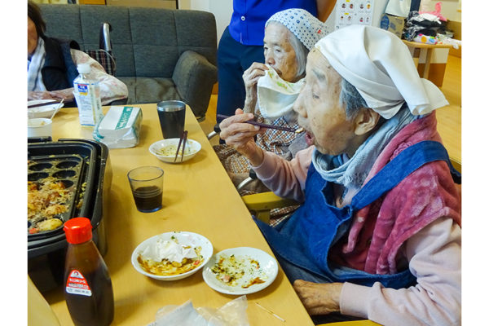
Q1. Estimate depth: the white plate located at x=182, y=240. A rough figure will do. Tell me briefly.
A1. 0.95 m, roughly.

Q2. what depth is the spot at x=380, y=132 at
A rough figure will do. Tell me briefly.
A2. Somewhere near 1.01 m.

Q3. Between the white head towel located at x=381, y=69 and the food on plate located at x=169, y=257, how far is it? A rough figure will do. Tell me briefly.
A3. Straight line: 0.51 m.

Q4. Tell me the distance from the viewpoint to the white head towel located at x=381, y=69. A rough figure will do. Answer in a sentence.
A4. It's 0.96 m away.

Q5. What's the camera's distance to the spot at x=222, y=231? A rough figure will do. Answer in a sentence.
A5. The spot at x=222, y=231 sits about 1.00 m away.

